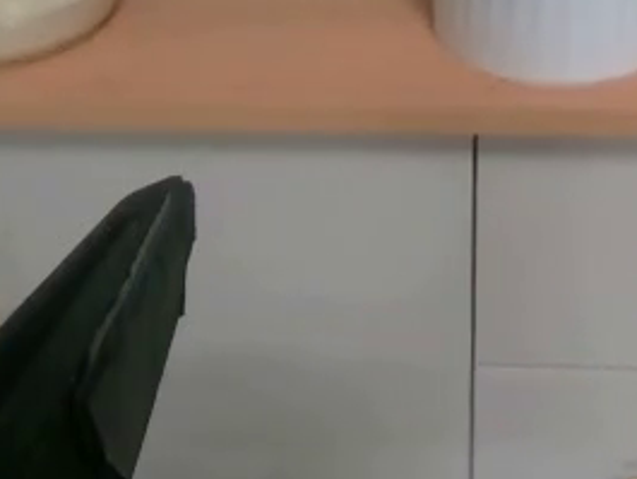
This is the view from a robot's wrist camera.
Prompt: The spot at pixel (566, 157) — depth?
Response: 16.4 in

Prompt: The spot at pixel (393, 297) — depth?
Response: 20.7 in

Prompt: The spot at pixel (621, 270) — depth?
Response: 18.7 in

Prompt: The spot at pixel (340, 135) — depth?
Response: 16.9 in

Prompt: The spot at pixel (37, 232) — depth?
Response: 21.0 in

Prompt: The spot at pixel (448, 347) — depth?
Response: 21.9 in

